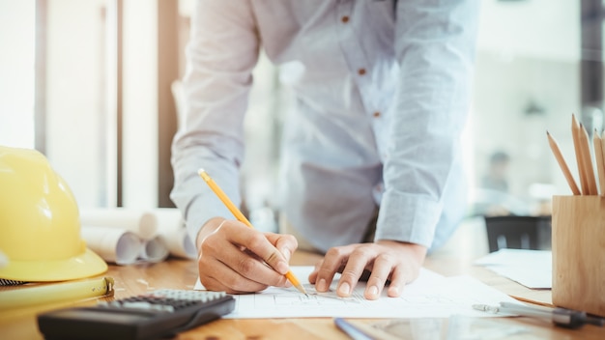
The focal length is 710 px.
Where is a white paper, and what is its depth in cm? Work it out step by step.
Position in the image: (357, 306)
Opposite edges: (197, 289), (510, 297)
Size in pixels = √((510 - 197)² + (297 - 289)²) = 313 px
Physical size ≈ 34.2 cm
Depth = focal length × physical size / size in pixels = 710 × 34.2 / 313 = 77.6 cm
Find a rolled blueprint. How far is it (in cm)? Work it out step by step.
Position in the image: (122, 219)
Opposite edges: (80, 213), (157, 225)
Size in pixels = √((157 - 80)² + (225 - 213)²) = 78 px
Physical size ≈ 12.3 cm
Depth = focal length × physical size / size in pixels = 710 × 12.3 / 78 = 112.0 cm
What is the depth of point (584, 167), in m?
0.724
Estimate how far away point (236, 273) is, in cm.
81.2
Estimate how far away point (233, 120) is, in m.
1.141
